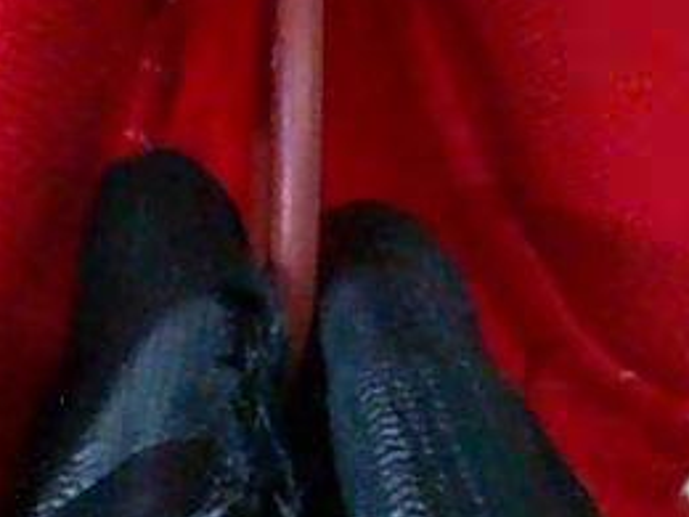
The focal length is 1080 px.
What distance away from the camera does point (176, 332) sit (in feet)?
0.228

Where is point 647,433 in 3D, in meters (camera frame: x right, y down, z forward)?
(0.035, 0.020, 0.134)

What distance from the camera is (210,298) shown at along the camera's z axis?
73mm

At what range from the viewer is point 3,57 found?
0.069 m

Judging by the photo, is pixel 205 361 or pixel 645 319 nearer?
pixel 205 361

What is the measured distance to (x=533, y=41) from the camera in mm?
105

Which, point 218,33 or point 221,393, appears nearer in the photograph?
point 221,393

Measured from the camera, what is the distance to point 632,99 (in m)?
0.109

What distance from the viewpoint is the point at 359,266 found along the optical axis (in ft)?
0.288

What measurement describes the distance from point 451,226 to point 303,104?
37 mm

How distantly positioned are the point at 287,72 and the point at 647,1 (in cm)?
3.6

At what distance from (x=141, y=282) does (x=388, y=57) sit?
49 mm

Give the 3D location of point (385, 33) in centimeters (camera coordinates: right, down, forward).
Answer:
(0.4, -2.4, 11.3)

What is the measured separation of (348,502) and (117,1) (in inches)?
1.63

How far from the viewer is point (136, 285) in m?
0.074

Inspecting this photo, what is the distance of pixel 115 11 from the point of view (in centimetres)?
8.1

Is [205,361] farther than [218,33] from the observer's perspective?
No

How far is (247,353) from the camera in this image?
68mm

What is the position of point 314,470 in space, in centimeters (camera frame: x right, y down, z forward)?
(-0.2, 1.3, 7.0)

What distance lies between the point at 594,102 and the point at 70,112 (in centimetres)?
5.5
